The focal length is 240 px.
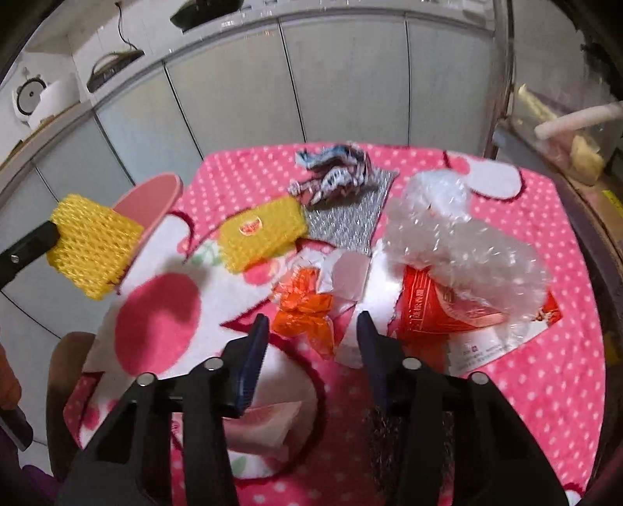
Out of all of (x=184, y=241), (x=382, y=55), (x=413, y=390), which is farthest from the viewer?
(x=382, y=55)

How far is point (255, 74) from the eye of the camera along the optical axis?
0.580m

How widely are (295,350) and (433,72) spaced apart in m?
0.919

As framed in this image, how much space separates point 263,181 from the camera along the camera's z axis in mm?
276

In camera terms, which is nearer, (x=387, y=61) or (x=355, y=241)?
(x=355, y=241)

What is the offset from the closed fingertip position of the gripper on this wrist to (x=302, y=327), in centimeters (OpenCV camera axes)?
(-0.7, 0.5, 0.8)

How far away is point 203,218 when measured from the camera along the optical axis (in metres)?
0.254

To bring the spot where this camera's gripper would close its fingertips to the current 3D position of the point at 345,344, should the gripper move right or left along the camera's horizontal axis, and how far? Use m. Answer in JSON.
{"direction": "right", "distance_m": 0.020}

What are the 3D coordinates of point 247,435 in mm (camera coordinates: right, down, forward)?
(-30, 84, 87)

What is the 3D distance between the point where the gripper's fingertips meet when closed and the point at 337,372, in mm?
41

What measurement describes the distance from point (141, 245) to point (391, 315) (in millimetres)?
280

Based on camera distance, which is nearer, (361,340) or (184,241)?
(361,340)

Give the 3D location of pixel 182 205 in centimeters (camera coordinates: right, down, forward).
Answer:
(-16.5, -6.5, 26.9)

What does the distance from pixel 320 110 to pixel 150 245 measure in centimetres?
70.2

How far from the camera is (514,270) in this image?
0.272ft

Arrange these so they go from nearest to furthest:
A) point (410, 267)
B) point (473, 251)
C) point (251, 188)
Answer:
point (473, 251), point (410, 267), point (251, 188)

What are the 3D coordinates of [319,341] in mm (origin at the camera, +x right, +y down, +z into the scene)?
(4, 50, 135)

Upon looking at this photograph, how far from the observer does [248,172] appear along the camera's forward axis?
293 mm

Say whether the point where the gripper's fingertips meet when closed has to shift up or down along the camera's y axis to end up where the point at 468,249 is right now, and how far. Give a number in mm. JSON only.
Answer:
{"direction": "up", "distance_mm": 40}

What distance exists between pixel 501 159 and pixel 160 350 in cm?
58.7

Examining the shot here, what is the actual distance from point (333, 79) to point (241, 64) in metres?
0.299

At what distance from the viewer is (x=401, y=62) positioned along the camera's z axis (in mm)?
552

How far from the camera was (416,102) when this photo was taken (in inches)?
26.20

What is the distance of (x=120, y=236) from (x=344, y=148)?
0.602 ft

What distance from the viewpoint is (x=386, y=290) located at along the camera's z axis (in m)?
0.154

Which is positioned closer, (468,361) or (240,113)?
(468,361)

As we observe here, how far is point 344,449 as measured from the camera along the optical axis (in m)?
0.107
